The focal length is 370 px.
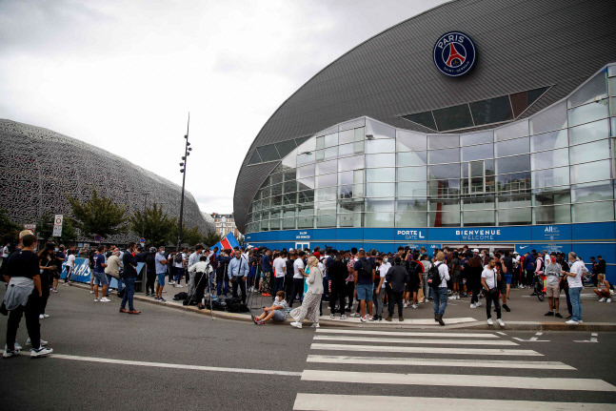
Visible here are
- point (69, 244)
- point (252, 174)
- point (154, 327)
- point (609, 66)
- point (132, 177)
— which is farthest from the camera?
point (132, 177)

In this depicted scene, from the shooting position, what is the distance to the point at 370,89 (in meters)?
31.0

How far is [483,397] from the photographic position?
4.73 meters

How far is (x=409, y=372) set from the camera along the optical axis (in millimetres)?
5750

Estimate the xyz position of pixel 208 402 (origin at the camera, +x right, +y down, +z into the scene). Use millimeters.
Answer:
(-1162, 2313, 4301)

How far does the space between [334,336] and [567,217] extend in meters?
19.8

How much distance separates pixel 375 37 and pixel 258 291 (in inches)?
970

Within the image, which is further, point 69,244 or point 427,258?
point 69,244

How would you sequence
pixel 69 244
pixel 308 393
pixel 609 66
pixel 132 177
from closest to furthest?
pixel 308 393 < pixel 609 66 < pixel 69 244 < pixel 132 177

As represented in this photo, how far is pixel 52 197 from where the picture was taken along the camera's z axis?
196ft

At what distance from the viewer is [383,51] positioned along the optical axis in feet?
102

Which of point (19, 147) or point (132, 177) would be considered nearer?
point (19, 147)

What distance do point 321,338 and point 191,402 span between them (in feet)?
15.1

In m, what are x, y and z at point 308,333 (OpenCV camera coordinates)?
(0.00, 3.17, 9.11)

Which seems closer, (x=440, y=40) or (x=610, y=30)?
(x=610, y=30)

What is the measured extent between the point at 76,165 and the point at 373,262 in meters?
68.9

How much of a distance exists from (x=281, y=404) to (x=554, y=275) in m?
10.4

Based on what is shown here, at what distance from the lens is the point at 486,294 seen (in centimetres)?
1028

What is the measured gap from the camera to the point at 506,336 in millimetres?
9133

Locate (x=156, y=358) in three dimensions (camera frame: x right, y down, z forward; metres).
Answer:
(-2.52, 2.54, 6.10)

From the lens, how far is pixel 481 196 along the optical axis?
25.1m

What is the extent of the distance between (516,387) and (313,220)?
25519 millimetres

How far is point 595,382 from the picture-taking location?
532cm
